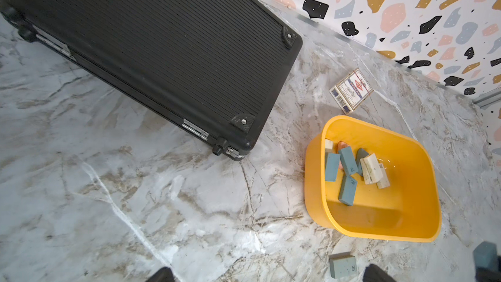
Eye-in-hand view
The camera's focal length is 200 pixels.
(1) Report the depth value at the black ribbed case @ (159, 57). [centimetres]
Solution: 21.7 cm, roughly.
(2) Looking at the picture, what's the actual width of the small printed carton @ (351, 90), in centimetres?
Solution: Somewhere near 5.6 cm.
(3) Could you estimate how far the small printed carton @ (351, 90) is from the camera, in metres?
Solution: That's 0.386 m.
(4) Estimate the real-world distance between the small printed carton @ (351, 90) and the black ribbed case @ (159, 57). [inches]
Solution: Close to 13.0 in.
